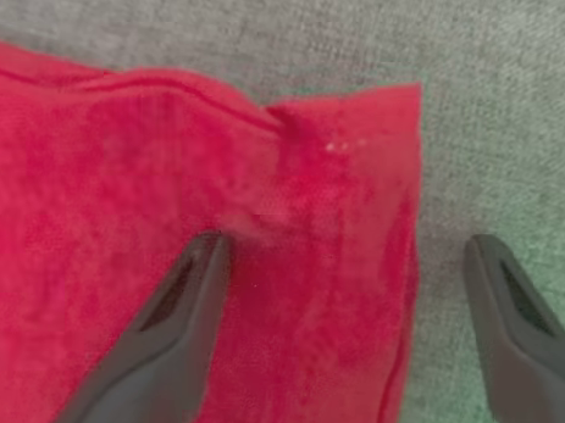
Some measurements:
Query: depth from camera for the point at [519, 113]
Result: 11.5 centimeters
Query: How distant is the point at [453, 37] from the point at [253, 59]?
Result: 4.1 centimeters
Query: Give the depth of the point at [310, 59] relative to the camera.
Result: 11.9 centimeters
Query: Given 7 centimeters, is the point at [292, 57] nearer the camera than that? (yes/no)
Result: no
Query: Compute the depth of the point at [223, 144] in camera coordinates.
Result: 10.9 centimeters
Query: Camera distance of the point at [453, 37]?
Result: 11.8 centimeters
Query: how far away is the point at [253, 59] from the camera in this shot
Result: 11.9 centimeters
